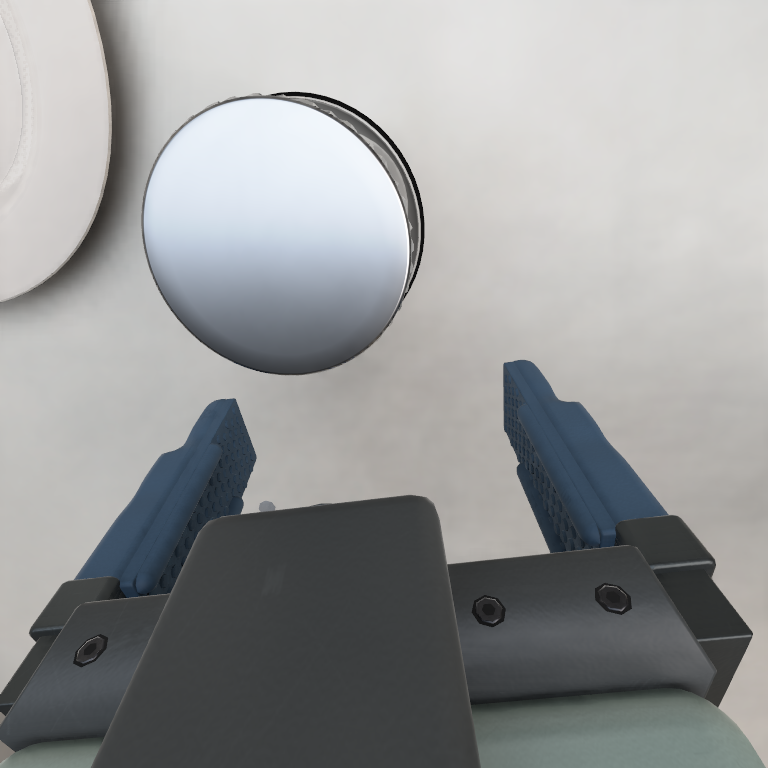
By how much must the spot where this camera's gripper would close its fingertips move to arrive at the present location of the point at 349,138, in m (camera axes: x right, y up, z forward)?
(-0.003, 0.059, -0.074)

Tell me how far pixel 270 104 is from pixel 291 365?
54 millimetres

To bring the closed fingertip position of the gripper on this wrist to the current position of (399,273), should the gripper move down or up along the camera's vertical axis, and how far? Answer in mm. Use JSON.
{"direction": "up", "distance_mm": 35}

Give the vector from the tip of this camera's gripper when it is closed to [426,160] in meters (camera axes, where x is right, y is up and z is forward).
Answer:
(0.024, 0.115, 0.043)

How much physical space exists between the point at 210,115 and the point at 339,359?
5.6 centimetres

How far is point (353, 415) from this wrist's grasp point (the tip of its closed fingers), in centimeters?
10.6

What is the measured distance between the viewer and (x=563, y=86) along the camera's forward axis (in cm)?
18.8

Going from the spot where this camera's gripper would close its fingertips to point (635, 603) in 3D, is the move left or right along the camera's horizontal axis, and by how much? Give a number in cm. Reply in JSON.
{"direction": "right", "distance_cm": 4.0}

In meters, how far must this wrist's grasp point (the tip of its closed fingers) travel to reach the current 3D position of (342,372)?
0.10

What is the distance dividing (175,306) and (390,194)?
5.5 cm

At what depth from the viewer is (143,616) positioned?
7.0 cm

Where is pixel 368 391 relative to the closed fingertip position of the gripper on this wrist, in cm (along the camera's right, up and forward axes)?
(-0.5, 0.6, 9.7)

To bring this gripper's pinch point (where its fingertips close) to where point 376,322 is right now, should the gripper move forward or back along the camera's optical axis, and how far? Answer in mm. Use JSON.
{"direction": "back", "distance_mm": 57}

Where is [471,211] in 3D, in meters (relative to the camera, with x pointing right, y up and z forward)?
(0.043, 0.085, 0.210)

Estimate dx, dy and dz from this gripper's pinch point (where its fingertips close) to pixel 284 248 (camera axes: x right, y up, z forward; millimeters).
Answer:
(-18, 40, -64)

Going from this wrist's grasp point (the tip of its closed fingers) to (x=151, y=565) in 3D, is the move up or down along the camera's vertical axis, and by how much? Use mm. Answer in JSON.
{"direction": "down", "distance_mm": 29}

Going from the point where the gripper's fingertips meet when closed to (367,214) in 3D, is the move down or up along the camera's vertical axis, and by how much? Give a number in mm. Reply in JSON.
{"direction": "up", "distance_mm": 46}

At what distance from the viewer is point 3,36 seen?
6.99 inches

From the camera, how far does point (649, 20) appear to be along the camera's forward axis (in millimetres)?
177

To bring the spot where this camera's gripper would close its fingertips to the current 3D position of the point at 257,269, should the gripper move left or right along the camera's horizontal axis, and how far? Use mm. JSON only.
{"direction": "left", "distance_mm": 24}
